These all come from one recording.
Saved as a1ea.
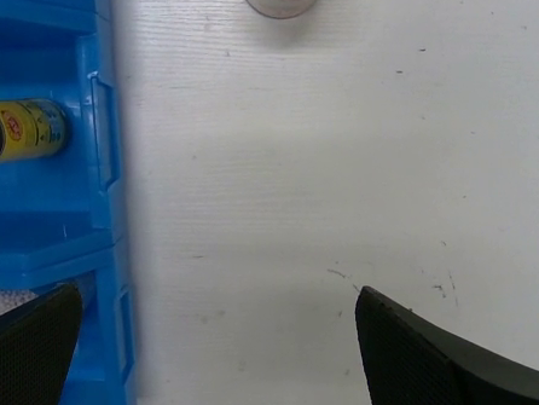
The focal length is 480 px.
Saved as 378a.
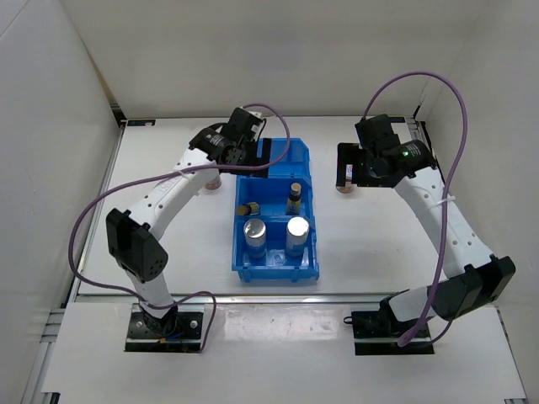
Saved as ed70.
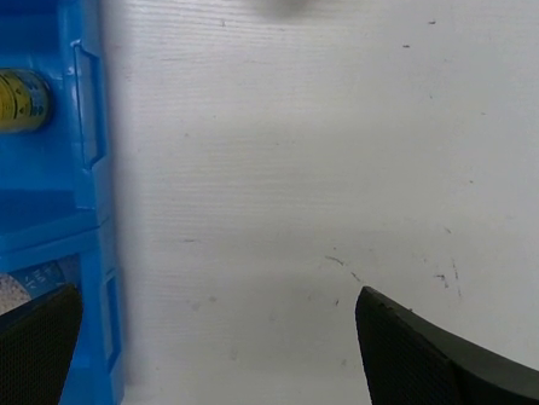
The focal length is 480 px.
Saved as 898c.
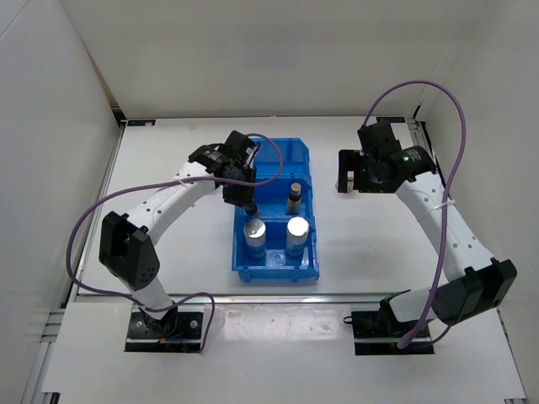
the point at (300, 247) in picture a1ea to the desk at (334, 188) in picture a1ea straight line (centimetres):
5.5
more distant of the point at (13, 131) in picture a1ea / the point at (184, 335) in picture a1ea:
point at (184, 335) in picture a1ea
